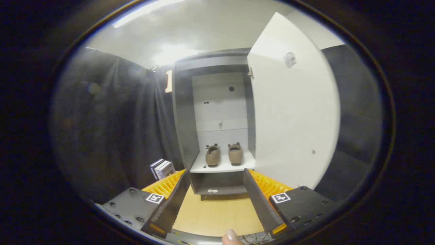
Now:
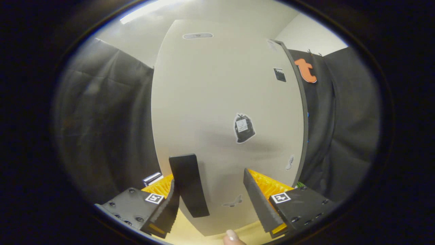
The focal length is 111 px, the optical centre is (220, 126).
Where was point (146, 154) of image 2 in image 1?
[150, 144]
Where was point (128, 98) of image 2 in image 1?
[131, 99]
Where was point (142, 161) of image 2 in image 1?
[147, 151]
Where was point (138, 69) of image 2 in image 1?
[138, 72]
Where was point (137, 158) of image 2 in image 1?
[143, 148]
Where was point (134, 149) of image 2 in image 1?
[140, 141]
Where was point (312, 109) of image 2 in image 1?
hidden
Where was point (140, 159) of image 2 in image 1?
[145, 148]
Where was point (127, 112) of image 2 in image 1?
[132, 110]
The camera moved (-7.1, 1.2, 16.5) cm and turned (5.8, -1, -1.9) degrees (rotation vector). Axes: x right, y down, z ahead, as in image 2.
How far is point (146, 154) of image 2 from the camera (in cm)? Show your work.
Same point in image 1: (150, 144)
Lens distortion: too large to triangulate
Estimated depth ≈ 70.3 cm
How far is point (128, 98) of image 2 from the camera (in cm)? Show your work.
Same point in image 1: (131, 99)
Lens distortion: too large to triangulate
Estimated depth ≈ 56.7 cm
